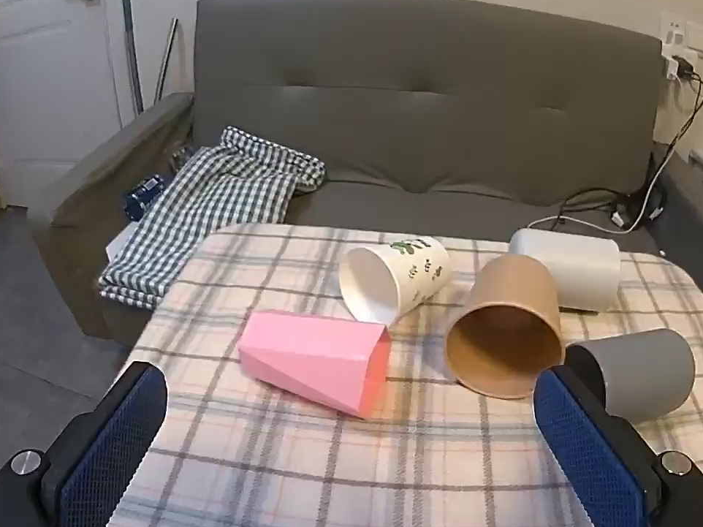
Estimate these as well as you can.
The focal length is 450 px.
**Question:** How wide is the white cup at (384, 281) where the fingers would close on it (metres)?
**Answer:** 0.059 m

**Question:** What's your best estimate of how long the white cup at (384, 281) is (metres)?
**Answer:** 0.098 m

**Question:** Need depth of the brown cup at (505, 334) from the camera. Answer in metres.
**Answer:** 0.365 m

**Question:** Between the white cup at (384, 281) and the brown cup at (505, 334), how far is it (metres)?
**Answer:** 0.117 m

